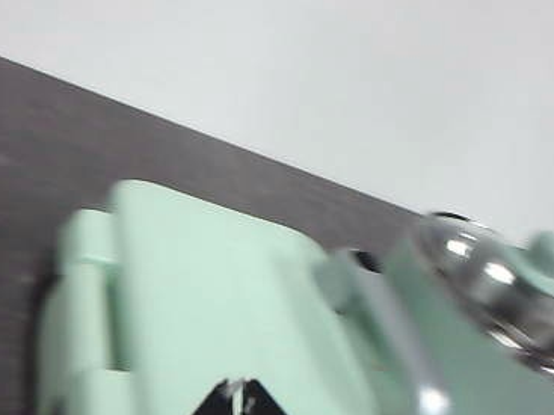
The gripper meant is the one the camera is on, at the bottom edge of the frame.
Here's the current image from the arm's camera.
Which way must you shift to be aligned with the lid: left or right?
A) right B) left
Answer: A
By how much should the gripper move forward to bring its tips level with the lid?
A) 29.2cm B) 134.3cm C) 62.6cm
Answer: A
